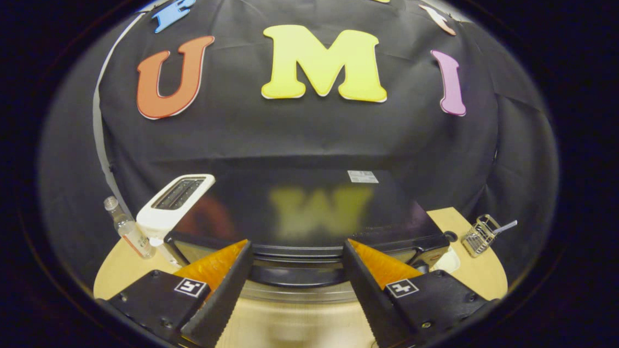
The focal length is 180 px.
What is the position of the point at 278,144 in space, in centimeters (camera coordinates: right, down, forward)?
(-8.0, -8.9, 45.6)

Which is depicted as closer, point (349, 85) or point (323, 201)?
point (323, 201)

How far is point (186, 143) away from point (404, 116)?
654 millimetres

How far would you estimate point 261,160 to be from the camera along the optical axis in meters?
0.46

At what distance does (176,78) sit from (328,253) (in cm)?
60.9

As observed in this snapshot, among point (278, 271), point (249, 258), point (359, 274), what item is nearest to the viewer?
point (359, 274)

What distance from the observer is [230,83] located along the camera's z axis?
376 millimetres

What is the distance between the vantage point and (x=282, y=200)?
9.02 inches

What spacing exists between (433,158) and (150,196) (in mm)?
1057

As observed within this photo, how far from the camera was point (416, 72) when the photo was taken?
1.299 ft

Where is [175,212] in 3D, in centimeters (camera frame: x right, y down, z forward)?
(-22.5, 7.4, 22.8)

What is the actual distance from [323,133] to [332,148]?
0.176 feet

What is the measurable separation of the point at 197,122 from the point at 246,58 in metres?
0.24

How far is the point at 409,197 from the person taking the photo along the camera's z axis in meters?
0.24

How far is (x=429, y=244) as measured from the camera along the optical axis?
0.477 feet

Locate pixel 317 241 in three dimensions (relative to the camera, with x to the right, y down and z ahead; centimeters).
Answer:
(0.8, 7.6, 16.2)

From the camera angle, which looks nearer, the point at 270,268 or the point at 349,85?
the point at 270,268

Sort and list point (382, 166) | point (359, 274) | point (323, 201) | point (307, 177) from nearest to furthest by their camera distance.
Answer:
point (359, 274)
point (323, 201)
point (307, 177)
point (382, 166)

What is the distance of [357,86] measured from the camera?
41.9cm

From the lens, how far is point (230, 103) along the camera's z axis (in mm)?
397

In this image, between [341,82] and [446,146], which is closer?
[341,82]

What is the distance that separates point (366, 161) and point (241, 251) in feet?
1.48

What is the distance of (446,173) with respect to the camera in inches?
21.70
